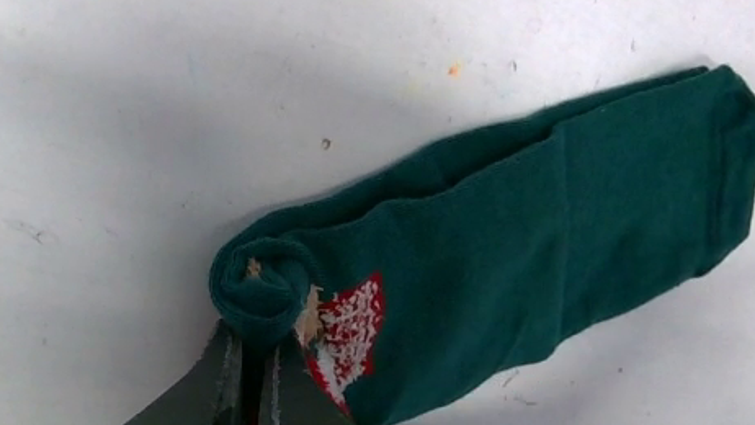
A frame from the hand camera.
lateral delta fingertips to the dark green fabric sock at column 517, row 232
Roughly is fine. Answer: Right: 8 cm.
Along the gripper's pointing direction, would the dark green fabric sock at column 517, row 232 lie beyond a 3 cm advance? Reply YES or NO. Answer: YES.
